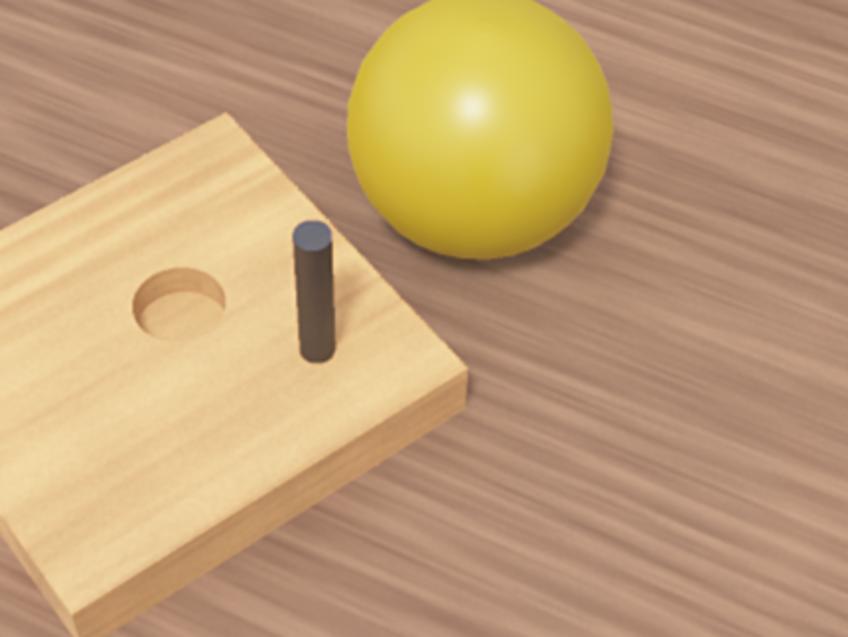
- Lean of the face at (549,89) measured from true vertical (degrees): 53°
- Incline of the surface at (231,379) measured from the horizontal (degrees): 0°
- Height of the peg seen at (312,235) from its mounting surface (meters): 0.03 m
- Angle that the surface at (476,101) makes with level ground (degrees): 36°
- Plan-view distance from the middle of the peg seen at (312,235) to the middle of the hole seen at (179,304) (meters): 0.02 m
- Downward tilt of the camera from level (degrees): 53°
